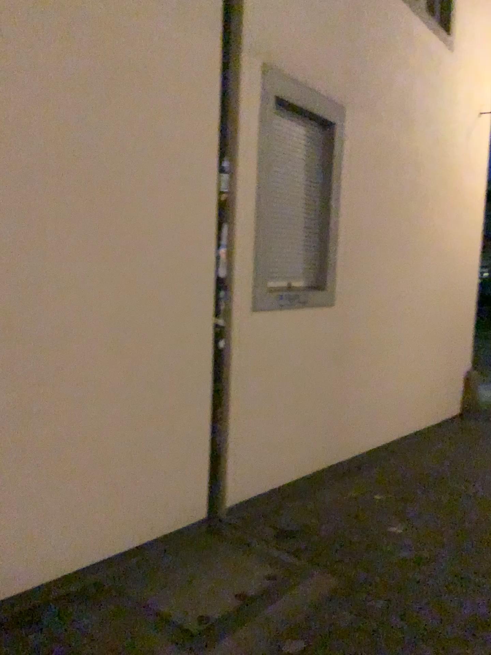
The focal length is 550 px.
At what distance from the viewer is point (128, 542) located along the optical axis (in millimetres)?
2928

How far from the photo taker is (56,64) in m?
2.31

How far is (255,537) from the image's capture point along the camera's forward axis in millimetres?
3330

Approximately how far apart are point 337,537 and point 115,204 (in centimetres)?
238

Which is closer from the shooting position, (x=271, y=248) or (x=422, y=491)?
(x=271, y=248)

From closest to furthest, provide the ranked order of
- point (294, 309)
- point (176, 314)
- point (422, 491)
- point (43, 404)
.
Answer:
point (43, 404) < point (176, 314) < point (294, 309) < point (422, 491)

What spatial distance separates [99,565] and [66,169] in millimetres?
1946

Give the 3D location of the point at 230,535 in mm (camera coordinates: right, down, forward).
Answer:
(-87, 1303, 3334)

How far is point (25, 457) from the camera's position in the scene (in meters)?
2.37

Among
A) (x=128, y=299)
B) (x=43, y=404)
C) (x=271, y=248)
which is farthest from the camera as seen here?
(x=271, y=248)

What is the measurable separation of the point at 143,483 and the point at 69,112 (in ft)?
6.19

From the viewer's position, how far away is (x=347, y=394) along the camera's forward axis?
494 cm

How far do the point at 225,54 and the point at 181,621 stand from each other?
299cm

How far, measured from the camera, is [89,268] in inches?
101

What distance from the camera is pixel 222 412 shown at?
3.48 m

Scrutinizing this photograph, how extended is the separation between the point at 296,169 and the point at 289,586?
9.03 ft

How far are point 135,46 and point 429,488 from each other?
3.85 meters

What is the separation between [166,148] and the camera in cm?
288

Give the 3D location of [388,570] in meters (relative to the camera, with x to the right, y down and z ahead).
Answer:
(0.79, 1.38, 3.02)

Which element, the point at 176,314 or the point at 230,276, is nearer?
the point at 176,314

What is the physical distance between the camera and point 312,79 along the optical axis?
3.95 meters

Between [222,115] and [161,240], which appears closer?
[161,240]

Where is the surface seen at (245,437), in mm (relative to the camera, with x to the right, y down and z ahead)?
(7, 793, 3711)
